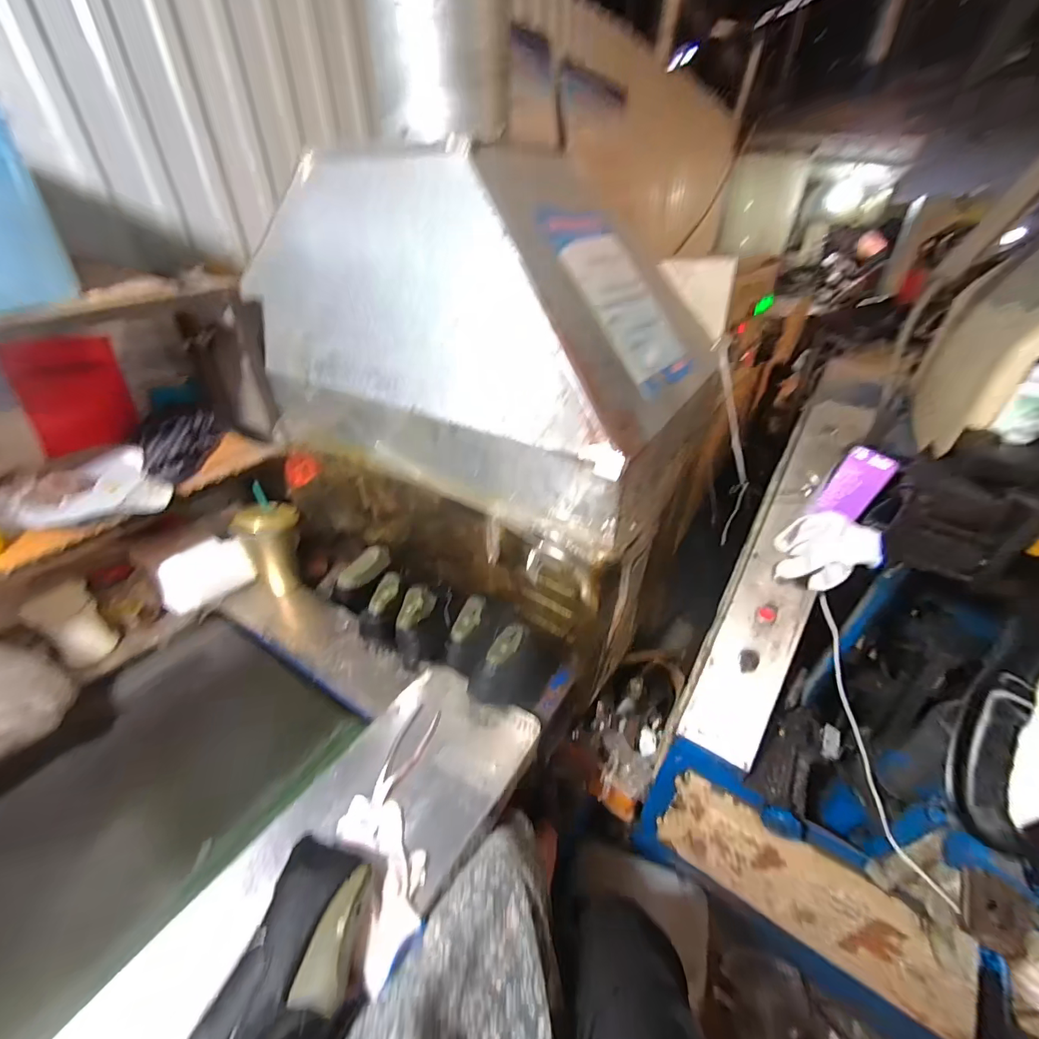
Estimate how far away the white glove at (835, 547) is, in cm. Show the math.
Opposite edges: (773, 546), (882, 546)
Real span ≈ 17.1 cm
Span in the image = 882 − 773 = 109 px
Focal length ≈ 440 px
Depth = focal length × real span ÷ span in the image = 440 × 17.1 ÷ 109 = 69.0 cm
